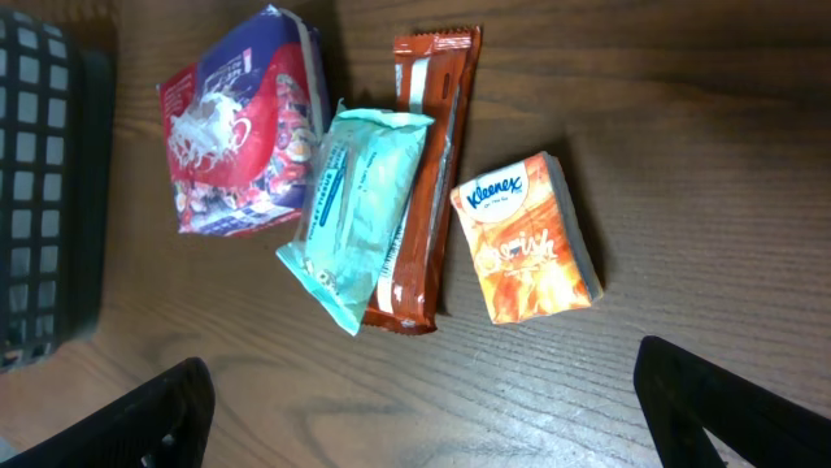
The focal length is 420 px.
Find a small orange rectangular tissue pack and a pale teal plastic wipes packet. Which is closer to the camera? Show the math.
Small orange rectangular tissue pack: at (533, 261), depth ≈ 19.5 cm
Pale teal plastic wipes packet: at (368, 157), depth ≈ 22.3 cm
Compare the depths: 19.5 < 22.3
Closer to the camera: small orange rectangular tissue pack
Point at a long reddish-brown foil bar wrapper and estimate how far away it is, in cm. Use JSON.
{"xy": [436, 57], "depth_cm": 23.7}
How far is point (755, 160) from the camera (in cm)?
17.8
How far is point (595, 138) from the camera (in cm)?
21.0
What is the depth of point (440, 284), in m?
0.25
